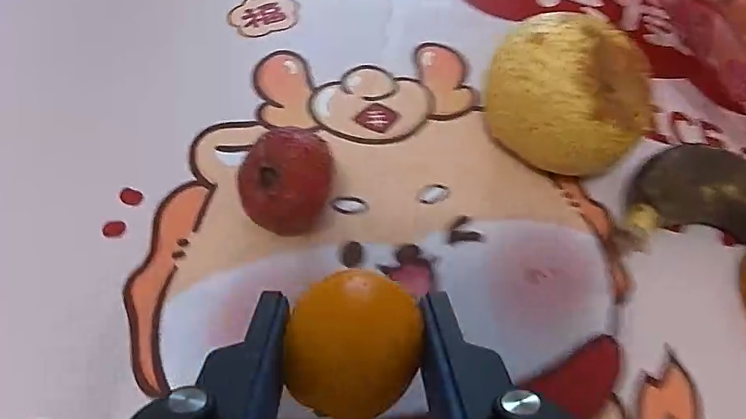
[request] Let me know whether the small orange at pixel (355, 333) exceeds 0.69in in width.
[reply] Yes.
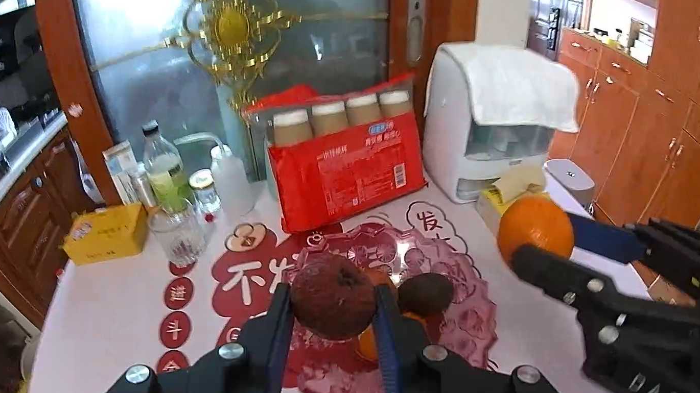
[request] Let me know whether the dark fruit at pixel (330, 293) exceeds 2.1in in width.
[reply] No.
